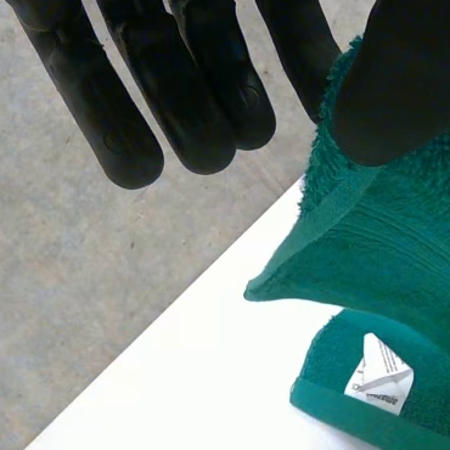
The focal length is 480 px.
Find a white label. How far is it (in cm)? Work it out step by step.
Location: (380, 373)
Opposite edges: (371, 403), (392, 351)
Size in the image = √((392 - 371)² + (403 - 351)²) = 56 px
Real size ≈ 3.5 cm
Depth = focal length × real size / size in the image = 480 × 3.5 / 56 = 30.0 cm
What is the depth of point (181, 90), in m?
0.126
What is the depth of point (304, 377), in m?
0.335
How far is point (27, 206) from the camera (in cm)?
61.3
